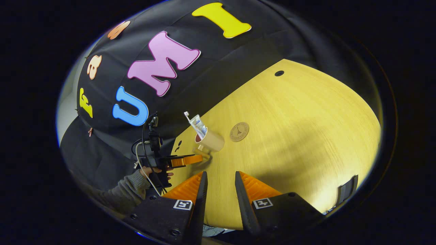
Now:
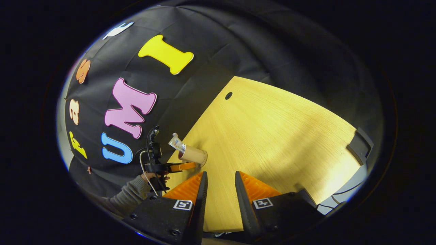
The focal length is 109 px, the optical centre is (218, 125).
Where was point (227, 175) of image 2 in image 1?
[274, 151]
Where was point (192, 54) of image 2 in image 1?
[249, 26]
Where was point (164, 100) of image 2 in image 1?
[207, 59]
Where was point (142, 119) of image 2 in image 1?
[174, 75]
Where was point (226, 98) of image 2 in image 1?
[276, 75]
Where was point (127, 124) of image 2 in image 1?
[154, 77]
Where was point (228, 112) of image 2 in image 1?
[279, 86]
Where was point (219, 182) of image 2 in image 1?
[260, 159]
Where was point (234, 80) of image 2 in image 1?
[284, 61]
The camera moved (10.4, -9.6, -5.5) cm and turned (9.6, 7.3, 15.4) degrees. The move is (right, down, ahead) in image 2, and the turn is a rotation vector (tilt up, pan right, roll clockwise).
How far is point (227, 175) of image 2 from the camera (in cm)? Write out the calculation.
In image 1: (274, 151)
Lens distortion: too large to triangulate
Depth ≈ 30.4 cm
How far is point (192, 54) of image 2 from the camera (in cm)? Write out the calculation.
In image 1: (249, 26)
Lens distortion: too large to triangulate
Depth ≈ 44.9 cm
